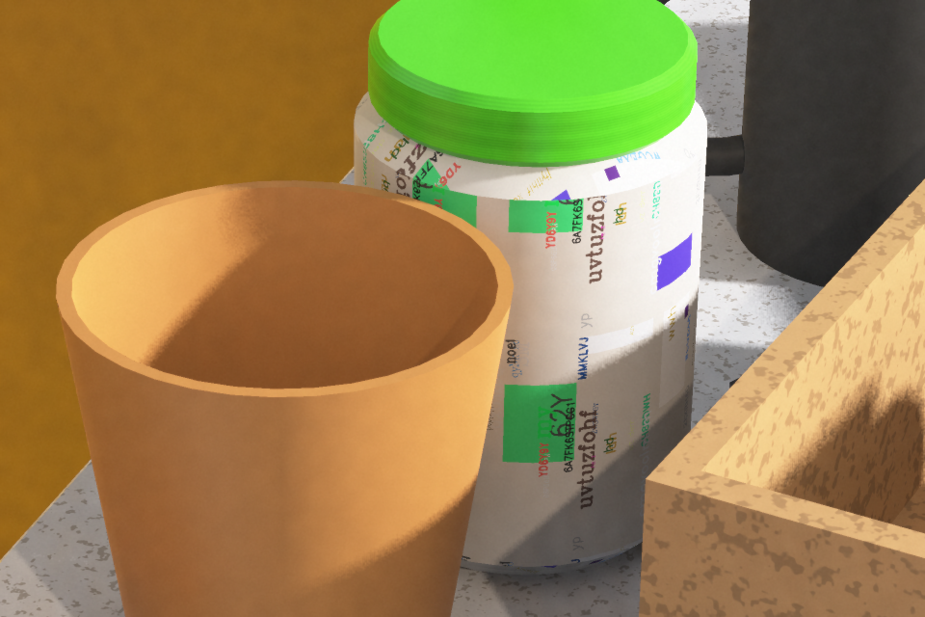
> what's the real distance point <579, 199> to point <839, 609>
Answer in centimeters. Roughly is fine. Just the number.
11
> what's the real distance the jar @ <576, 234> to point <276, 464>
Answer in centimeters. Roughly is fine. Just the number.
9
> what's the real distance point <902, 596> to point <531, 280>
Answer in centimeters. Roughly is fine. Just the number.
12
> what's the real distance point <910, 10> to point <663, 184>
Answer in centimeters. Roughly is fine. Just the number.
14
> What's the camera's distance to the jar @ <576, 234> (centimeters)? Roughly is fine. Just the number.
68
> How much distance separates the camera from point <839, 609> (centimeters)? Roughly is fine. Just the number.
61
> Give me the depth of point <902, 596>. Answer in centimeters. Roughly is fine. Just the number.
60
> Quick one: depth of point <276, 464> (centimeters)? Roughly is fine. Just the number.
62
